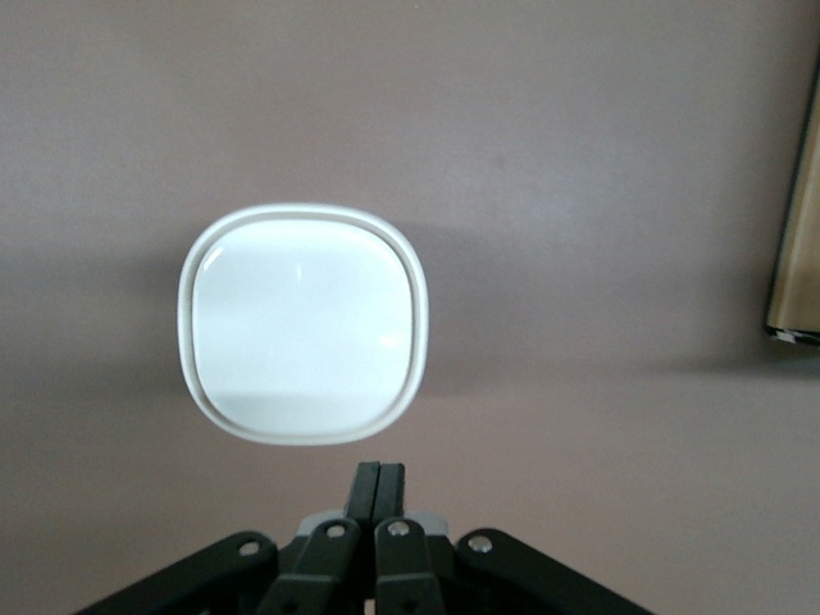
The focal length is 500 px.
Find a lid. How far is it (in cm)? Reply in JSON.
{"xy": [303, 297], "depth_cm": 25.8}
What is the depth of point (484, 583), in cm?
9.7
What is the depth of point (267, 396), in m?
0.265
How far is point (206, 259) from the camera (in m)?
0.251
